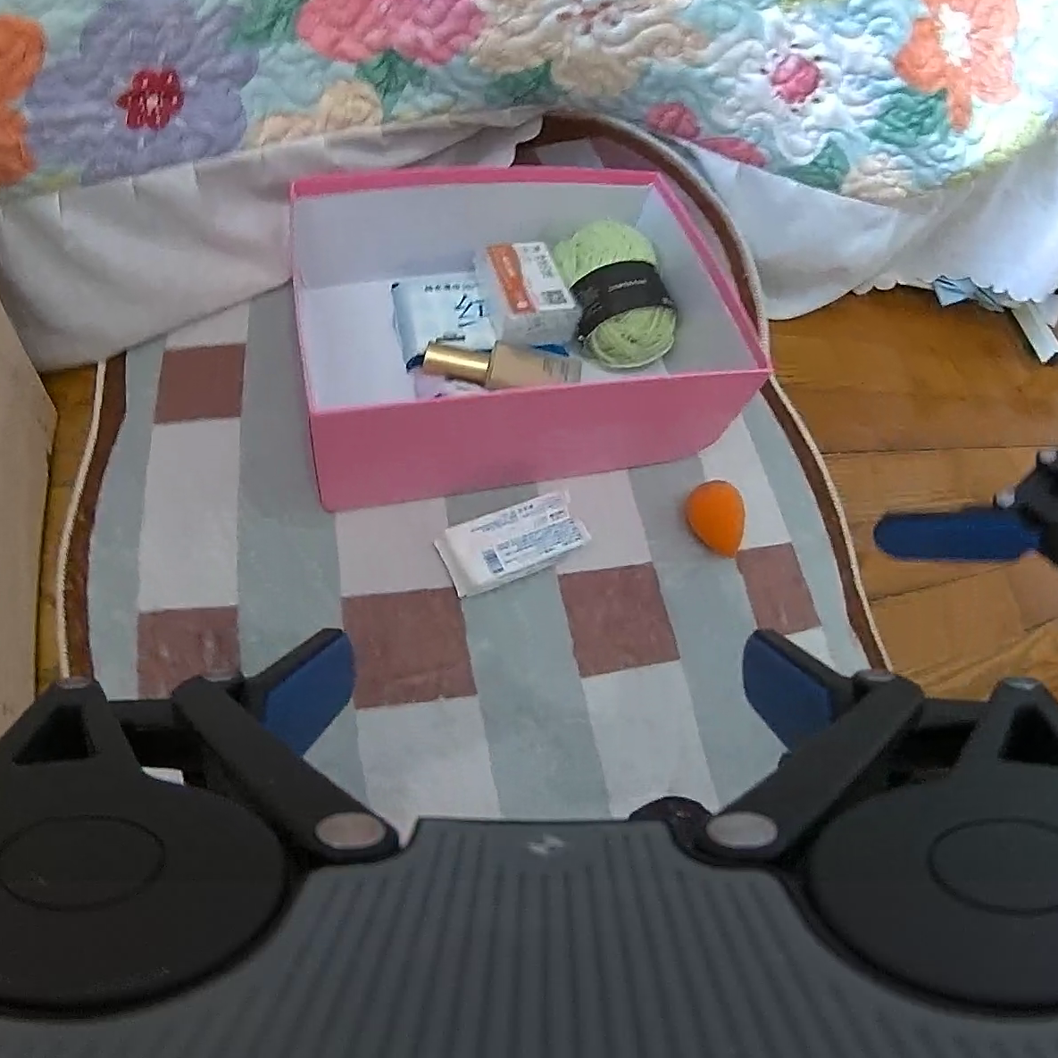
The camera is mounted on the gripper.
If a scanner bar swept this photo starting at its right side, which would it pass over later, the white sachet at [515, 541] or the orange egg-shaped sponge?
Answer: the white sachet
If the image were flipped top-to-bottom, would the gold-capped bottle at [500, 367] lie to the left or right of the orange egg-shaped sponge?
Answer: left
If you scatter-plot the objects' pixel coordinates on matplotlib's default y-up axes without inverting them, which of the orange egg-shaped sponge or the blue-printed packet at [437, 312] is plotted lower?
Answer: the blue-printed packet
